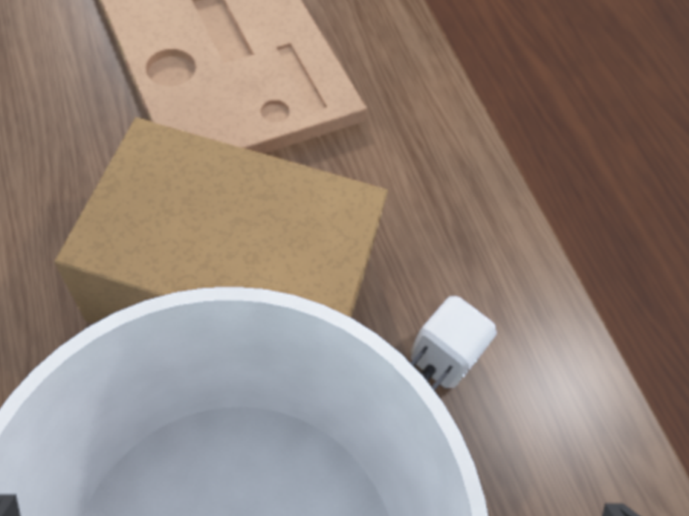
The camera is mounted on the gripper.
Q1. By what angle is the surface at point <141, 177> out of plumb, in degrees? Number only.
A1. 90

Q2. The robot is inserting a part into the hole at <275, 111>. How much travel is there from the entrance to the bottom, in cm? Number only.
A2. 0.4

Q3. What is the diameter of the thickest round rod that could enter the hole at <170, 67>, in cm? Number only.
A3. 2.7

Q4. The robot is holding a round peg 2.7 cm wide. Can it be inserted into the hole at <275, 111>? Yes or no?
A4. No

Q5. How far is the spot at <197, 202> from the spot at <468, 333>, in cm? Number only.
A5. 12.3

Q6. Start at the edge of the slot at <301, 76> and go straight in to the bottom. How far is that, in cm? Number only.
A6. 0.3

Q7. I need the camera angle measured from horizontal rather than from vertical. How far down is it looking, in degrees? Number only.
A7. 61

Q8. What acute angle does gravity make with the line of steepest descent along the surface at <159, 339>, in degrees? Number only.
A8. 0

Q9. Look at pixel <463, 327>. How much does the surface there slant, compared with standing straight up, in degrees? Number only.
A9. 90

